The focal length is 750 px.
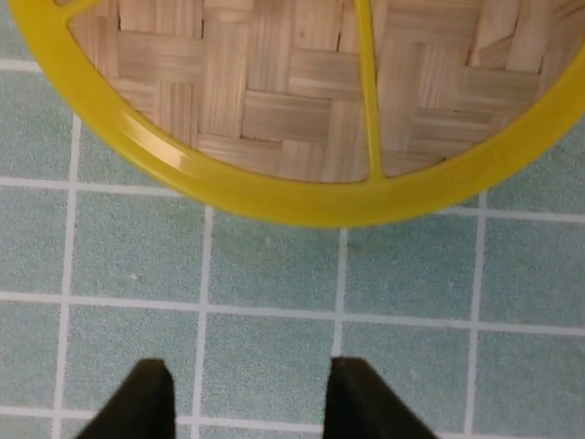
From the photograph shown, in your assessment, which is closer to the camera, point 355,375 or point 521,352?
point 355,375

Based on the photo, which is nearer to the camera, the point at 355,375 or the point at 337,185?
the point at 355,375

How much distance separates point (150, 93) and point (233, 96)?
0.083 ft

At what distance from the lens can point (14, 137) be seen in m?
0.242

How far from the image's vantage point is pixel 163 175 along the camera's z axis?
231 mm

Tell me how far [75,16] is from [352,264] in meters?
0.119

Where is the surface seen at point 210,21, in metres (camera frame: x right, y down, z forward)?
(-0.024, -0.059, 0.224)

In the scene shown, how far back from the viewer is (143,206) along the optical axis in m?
0.247

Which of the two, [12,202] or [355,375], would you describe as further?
[12,202]

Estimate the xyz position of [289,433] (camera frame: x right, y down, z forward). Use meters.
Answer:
(-0.001, 0.072, 0.254)

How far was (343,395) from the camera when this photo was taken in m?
0.102

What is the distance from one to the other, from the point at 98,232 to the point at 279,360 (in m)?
0.075

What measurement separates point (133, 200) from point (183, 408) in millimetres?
72

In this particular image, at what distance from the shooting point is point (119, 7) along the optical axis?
22.4 centimetres

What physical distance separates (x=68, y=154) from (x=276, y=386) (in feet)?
0.341

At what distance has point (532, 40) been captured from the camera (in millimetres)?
239

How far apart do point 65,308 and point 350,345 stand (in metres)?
0.096

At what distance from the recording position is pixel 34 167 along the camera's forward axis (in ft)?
0.798

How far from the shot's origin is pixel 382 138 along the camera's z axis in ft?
0.768

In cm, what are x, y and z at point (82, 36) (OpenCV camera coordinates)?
(-6.4, -5.6, 22.6)

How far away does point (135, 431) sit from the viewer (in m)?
0.090
